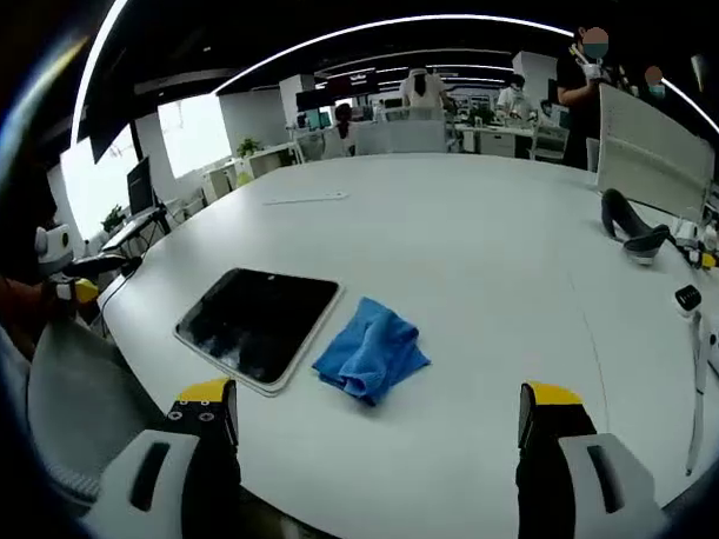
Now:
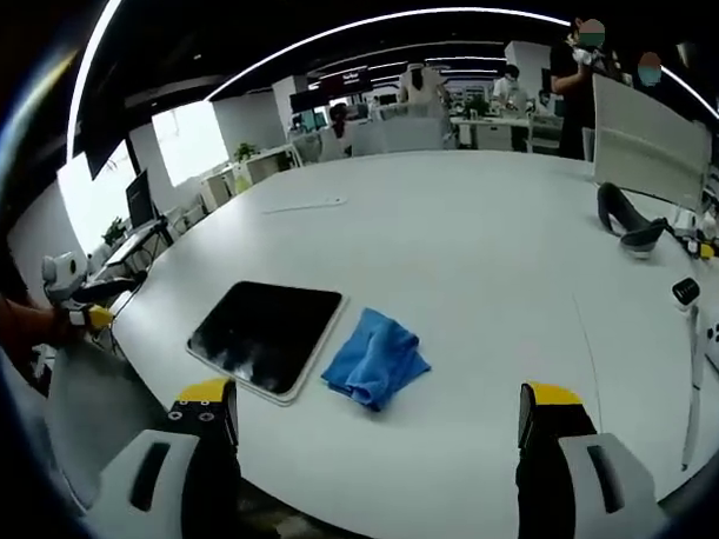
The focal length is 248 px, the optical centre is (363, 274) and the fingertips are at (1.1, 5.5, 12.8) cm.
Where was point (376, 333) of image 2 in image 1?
[373, 323]
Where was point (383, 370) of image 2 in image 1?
[379, 360]
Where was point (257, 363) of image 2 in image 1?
[244, 350]
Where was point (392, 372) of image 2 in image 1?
[389, 364]
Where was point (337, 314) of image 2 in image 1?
[332, 304]
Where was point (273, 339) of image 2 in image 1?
[265, 327]
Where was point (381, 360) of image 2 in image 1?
[378, 351]
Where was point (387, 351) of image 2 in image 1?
[384, 342]
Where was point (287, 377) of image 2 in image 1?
[276, 366]
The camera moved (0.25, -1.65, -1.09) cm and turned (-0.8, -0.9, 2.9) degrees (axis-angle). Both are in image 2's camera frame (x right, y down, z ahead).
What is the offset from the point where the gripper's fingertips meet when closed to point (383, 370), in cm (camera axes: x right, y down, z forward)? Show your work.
In image 1: (379, 360)
Lens distortion: small
With the camera's turn undone = (379, 360) rotated by (0.8, 0.9, -2.9) degrees = (387, 355)
Shift in y = 355 − 370 = -15 px
Pixels from centre = 355 − 274 = 81 px
Depth = (focal length × move down − pixels from centre × move ahead) ÷ shift = (248 × (-1.65) − 81 × (-1.09)) ÷ (-15) = (-409.2 − (-88.29)) ÷ (-15) = -320.91 ÷ (-15) = 21.4 cm
Right of the camera ≈ 1.8 cm
Down from the camera ≈ 8.7 cm
From the fingertips = (right, down, depth) − fingertips = (1.8, 8.7, 21.4) − (1.1, 5.5, 12.8) = (0.7, 3.2, 8.6) cm
Between the fingers? no
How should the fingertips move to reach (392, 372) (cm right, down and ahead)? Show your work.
In image 1: (389, 364)
Lens distortion: too large to triangulate
Estimated depth ≈ 21.5 cm
Right of the camera ≈ 2.7 cm
Down from the camera ≈ 9.0 cm
From the fingertips = (right, down, depth) − fingertips = (2.7, 9.0, 21.5) − (1.1, 5.5, 12.8) = (1.6, 3.5, 8.7) cm
Between the fingers? no
